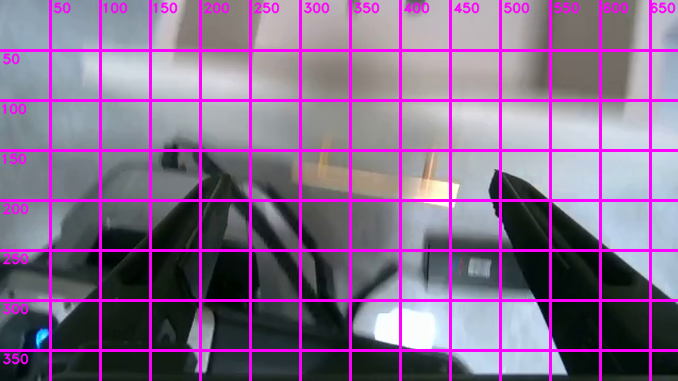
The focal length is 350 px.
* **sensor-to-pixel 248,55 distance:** 396 mm
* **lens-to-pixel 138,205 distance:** 573 mm
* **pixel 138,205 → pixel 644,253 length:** 859 mm
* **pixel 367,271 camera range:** 694 mm
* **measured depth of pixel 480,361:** 628 mm
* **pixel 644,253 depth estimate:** 584 mm
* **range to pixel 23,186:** 890 mm
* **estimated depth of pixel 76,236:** 585 mm
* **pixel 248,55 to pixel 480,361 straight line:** 636 mm
